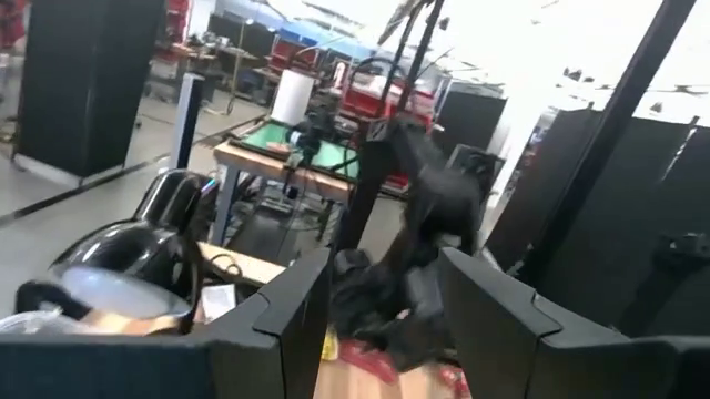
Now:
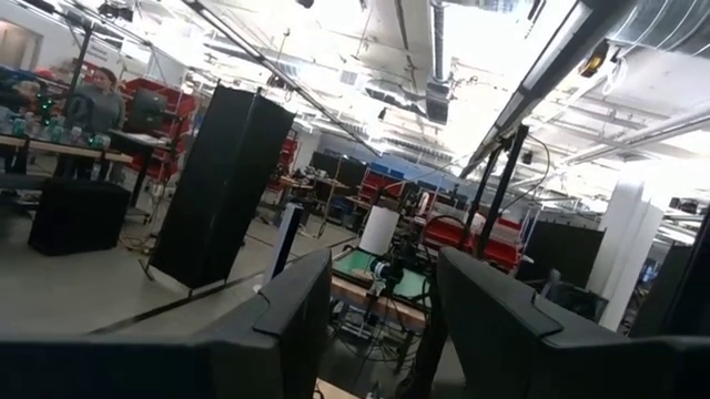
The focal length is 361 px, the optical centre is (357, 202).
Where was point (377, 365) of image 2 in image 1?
[299, 234]
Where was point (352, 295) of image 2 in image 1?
[268, 169]
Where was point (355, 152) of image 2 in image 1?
[259, 15]
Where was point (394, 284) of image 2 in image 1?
[312, 155]
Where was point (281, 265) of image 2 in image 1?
[187, 146]
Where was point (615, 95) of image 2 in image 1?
out of view
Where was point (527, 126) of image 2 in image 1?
out of view
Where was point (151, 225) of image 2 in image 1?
[5, 106]
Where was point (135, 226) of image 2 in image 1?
out of view
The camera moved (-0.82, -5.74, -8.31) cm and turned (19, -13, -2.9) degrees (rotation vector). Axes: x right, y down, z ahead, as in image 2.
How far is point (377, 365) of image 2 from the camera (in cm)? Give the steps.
Same point in image 1: (299, 234)
Lens distortion: small
Corrected for the turn = (299, 234) rotated by (-19, 13, 2.9) degrees = (376, 361)
Shift in y = 361 - 365 = -4 px, too small to triangulate
Depth: about 265.2 cm
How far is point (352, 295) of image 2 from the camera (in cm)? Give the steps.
Same point in image 1: (268, 169)
Lens distortion: small
Corrected for the turn = (268, 169) rotated by (-19, 13, 2.9) degrees = (350, 288)
Shift in y = 288 - 295 = -7 px, too small to triangulate
Depth: about 179.8 cm
